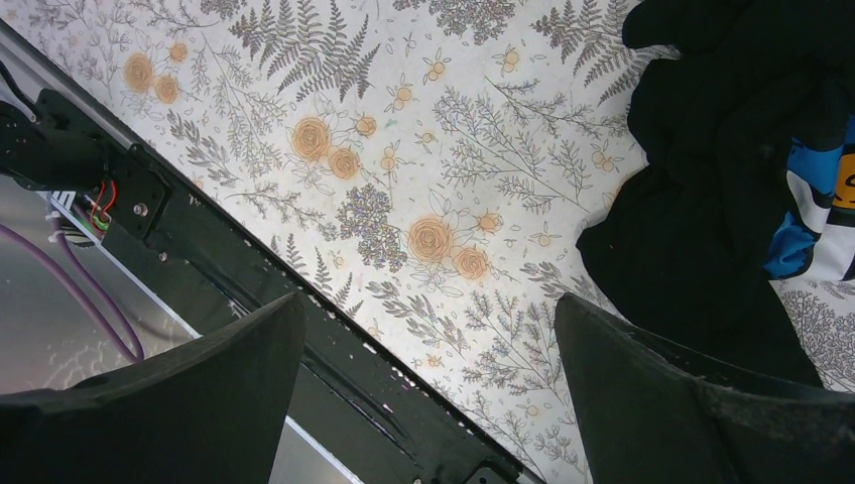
The black cloth at column 752, row 95: still ahead of the fingertips after they advance 3 inches in the direction they face? Return JSON.
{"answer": true}
am i left of the black cloth at column 752, row 95
Return JSON.
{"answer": true}
